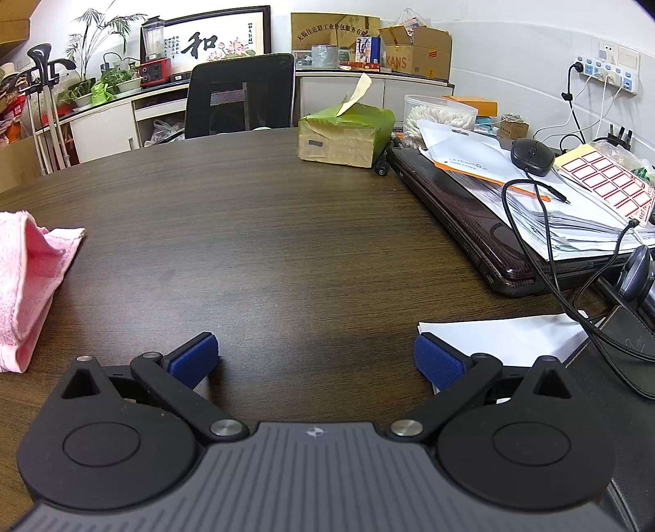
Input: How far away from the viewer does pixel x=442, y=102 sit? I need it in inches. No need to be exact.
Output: 16
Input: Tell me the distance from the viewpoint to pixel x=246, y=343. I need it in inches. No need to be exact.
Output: 6
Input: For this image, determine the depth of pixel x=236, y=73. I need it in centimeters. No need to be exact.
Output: 87
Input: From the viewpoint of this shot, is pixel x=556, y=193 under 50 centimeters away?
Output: yes
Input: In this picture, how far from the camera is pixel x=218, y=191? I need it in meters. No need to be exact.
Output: 0.30
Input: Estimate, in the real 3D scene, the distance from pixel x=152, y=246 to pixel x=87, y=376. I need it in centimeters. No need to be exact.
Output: 17
